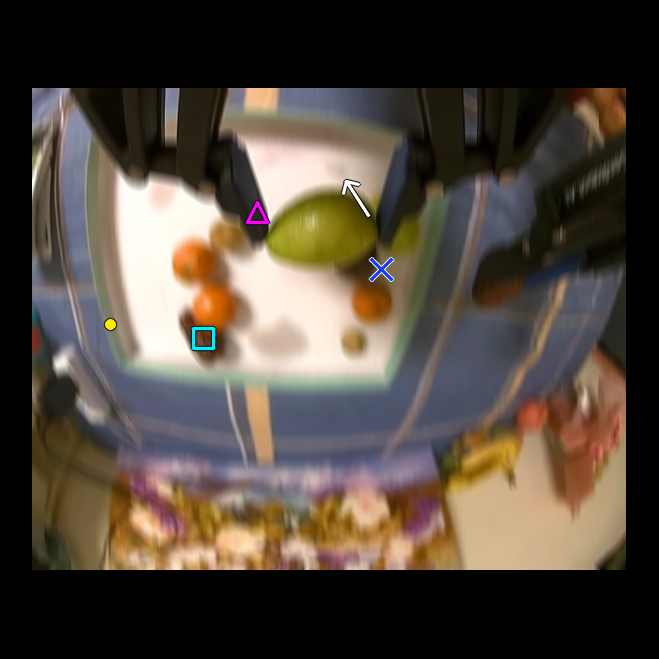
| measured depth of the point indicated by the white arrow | 7 inches. |
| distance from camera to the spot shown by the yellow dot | 7 inches. |
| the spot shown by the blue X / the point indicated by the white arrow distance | 3 inches. |
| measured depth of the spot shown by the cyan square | 8 inches. |
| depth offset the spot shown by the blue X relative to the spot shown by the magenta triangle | 5 inches. |
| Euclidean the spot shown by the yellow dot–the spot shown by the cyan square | 4 inches. |
